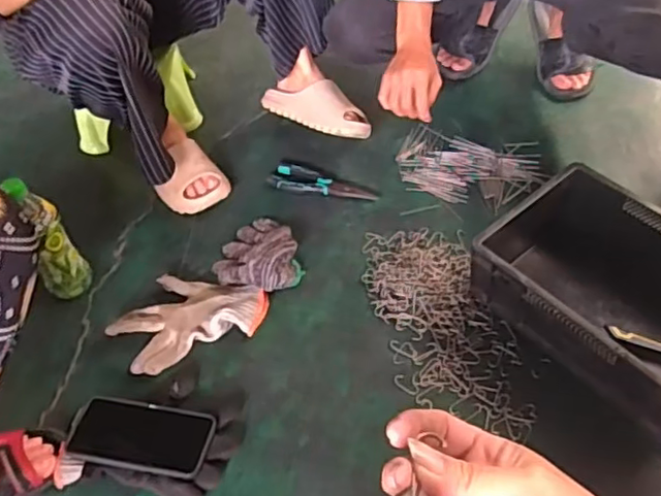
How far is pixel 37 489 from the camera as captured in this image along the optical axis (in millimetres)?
815

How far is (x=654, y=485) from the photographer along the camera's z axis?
2.531 ft

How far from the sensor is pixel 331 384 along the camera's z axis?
0.883m

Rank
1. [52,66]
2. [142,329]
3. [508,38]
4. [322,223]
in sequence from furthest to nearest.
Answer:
1. [508,38]
2. [322,223]
3. [142,329]
4. [52,66]

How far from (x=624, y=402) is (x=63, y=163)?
1.066 meters

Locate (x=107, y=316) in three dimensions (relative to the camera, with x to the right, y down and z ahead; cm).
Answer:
(-33.4, 10.2, 99.6)

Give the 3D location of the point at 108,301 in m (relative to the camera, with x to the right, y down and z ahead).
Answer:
(-0.338, 0.081, 1.012)

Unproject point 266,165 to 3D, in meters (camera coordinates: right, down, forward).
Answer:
(-0.115, -0.153, 1.175)

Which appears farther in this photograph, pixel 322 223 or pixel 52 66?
pixel 322 223

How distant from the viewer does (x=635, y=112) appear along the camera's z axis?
1184 millimetres

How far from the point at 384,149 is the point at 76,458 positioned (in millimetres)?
705

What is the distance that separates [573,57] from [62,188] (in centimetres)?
101.8

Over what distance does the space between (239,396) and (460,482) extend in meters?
0.649

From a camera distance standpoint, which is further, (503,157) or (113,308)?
(503,157)

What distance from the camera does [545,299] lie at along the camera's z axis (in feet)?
2.639

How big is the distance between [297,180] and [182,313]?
32.2 cm

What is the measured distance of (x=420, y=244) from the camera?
1.013m

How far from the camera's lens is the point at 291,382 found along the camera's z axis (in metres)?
0.894

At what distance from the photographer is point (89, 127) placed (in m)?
1.250

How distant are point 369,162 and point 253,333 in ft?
1.313

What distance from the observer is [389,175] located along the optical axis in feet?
3.722

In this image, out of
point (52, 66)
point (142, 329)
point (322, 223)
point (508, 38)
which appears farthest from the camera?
point (508, 38)
